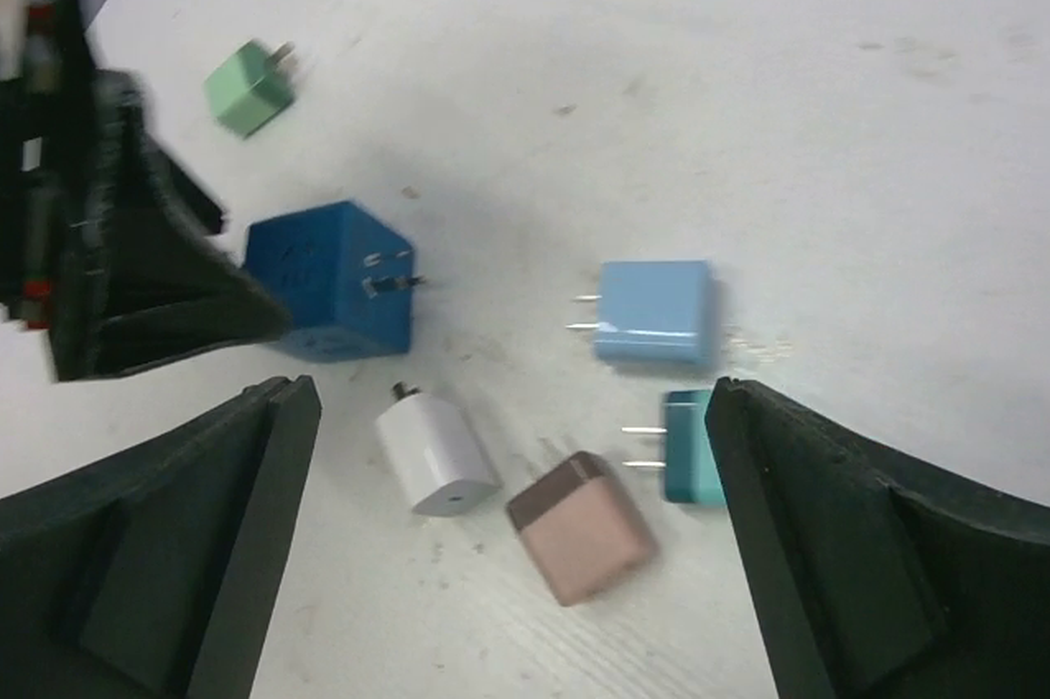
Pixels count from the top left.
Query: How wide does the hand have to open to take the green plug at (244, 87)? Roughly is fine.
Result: 63 millimetres.
